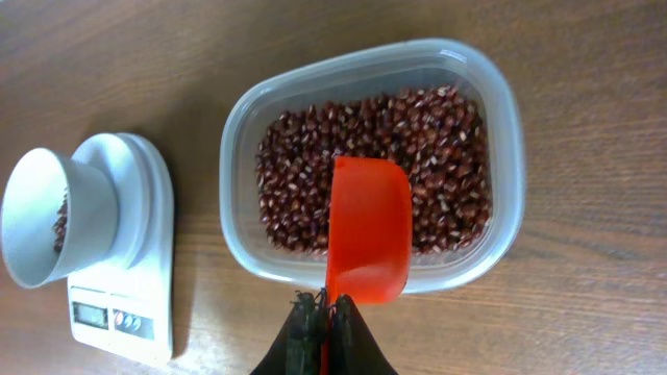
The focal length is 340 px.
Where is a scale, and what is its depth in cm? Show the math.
Location: (119, 291)
Edges: (119, 355), (122, 133)
Size in the image = sqrt((122 - 119)**2 + (355 - 133)**2) = 222 px
True size ~ 22.1 cm
Depth = focal length * true size / size in the image = 340 * 22.1 / 222 = 33.8 cm
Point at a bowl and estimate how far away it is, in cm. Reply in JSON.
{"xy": [52, 180], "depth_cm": 33.0}
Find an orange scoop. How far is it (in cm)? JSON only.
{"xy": [371, 203], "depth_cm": 10.4}
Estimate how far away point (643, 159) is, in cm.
17.3
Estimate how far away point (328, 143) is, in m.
0.207
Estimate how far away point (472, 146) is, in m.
0.170
